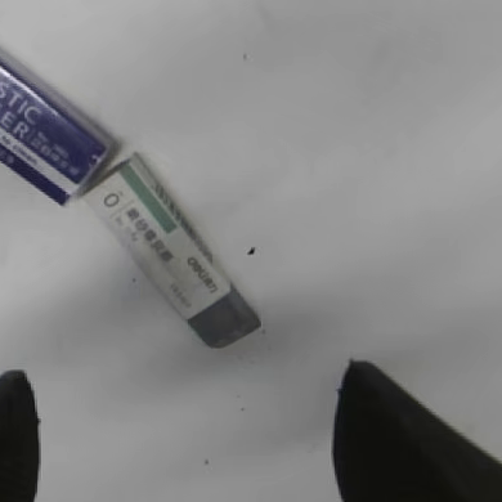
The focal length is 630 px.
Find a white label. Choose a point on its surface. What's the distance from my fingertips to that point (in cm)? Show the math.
Where the fingertips would meet: pixel (188, 417), depth ≈ 12.1 cm
White label: pixel (124, 200), depth ≈ 17.3 cm
Ahead = object depth − fingertip depth = 17.3 − 12.1 = 5.2 cm
Right of the fingertips ≈ -1.8 cm
Down from the fingertips ≈ -4.9 cm
Total distance = √(ahead² + right² + down²) = √(5.2² + (-1.8)² + (-4.9)²) = 7.4 cm
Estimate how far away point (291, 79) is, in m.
0.160
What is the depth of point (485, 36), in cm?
15.6
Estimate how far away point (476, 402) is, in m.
0.209
